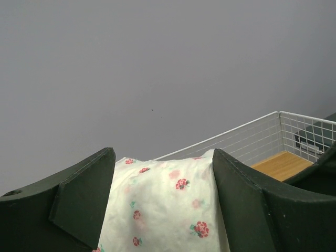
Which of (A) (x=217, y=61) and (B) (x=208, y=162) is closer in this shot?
(B) (x=208, y=162)

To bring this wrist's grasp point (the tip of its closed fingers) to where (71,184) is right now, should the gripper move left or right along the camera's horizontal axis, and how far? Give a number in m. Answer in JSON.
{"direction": "left", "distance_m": 0.035}

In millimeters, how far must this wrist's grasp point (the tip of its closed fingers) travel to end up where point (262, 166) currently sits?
233

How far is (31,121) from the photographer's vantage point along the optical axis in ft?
1.462

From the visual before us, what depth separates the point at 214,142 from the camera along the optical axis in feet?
1.019

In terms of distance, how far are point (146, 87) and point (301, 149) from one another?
346 millimetres

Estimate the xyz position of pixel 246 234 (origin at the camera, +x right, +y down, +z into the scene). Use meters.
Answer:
(0.031, 0.043, 0.083)

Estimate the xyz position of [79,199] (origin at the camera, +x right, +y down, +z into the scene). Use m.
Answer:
(-0.041, 0.032, 0.093)

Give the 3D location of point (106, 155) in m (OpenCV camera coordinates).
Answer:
(-0.040, 0.017, 0.132)

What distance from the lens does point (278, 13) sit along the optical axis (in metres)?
0.549

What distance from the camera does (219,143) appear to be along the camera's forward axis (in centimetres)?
31.3

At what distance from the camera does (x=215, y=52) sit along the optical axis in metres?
0.527

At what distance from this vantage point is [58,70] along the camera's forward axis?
1.428 ft

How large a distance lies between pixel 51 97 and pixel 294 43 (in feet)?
2.158

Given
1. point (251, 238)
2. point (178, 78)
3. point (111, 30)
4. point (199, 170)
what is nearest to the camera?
point (251, 238)

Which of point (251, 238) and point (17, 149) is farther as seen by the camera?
point (17, 149)

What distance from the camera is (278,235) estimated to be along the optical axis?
0.203 ft

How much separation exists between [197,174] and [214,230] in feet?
0.122

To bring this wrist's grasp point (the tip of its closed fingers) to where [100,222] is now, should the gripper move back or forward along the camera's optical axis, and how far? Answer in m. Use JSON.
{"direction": "back", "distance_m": 0.027}

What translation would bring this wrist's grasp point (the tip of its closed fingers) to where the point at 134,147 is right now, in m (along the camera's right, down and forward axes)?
(-0.083, 0.029, 0.375)

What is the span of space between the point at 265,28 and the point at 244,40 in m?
0.069

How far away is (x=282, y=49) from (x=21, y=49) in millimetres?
644

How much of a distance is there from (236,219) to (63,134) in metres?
0.466

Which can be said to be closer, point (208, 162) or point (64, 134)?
point (208, 162)

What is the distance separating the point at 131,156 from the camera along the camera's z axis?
52.7 cm

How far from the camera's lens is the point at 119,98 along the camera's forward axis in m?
0.488

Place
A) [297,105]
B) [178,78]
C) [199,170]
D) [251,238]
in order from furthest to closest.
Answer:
[297,105] > [178,78] > [199,170] > [251,238]
